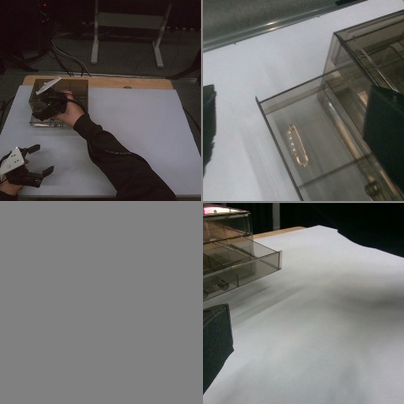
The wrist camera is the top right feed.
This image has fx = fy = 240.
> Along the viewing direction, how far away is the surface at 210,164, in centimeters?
22.9
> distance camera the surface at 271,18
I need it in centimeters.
109.1
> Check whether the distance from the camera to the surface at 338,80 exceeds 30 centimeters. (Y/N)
N
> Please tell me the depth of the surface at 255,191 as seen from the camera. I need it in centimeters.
22.2
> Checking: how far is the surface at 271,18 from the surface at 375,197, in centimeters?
101.0
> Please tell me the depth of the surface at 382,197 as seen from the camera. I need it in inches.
8.4
